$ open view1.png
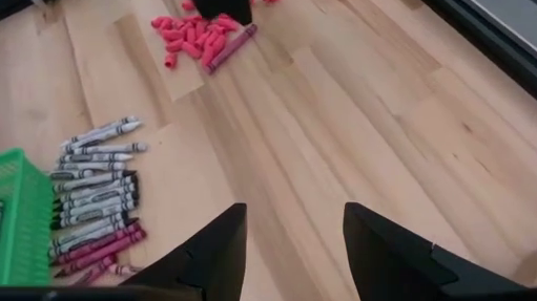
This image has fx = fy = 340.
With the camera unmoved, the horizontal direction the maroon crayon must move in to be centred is right.
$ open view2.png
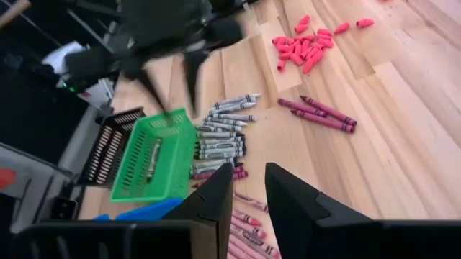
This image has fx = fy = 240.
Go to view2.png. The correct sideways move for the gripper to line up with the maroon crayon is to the right.
